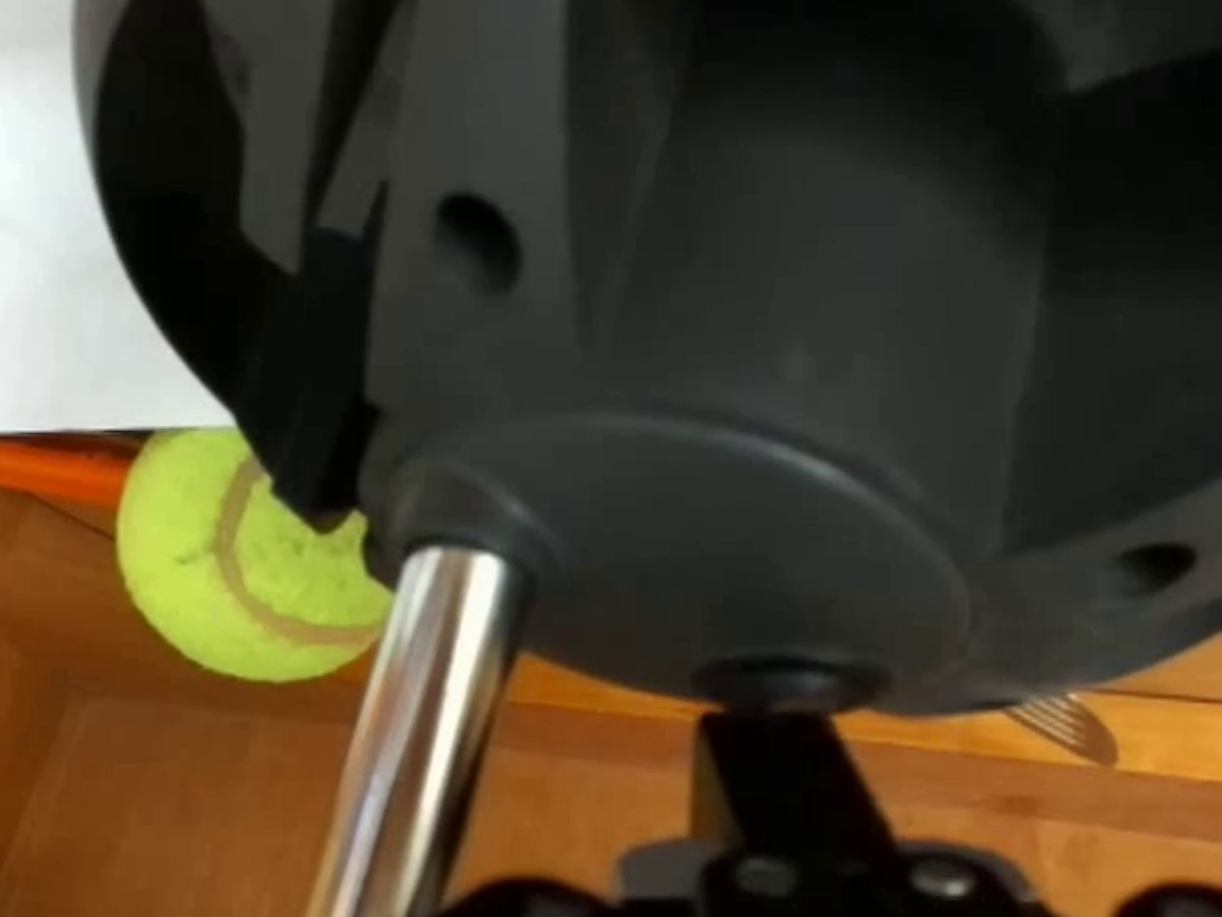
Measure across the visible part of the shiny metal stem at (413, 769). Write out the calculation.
Real size ~ 1.3 cm
Edges: (351, 751), (472, 786)
Apparent size = sqrt((472 - 351)**2 + (786 - 751)**2) = 126 px
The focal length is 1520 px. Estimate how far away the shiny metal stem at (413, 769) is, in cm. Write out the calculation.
Depth = focal length * real size / apparent size = 1520 * 1.3 / 126 = 15.7 cm
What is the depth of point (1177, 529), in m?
0.15
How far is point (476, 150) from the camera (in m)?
0.13
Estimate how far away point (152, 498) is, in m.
0.30
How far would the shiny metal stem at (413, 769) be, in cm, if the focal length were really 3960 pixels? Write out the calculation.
Depth = focal length * real size / apparent size = 3960 * 1.3 / 126 = 40.9 cm
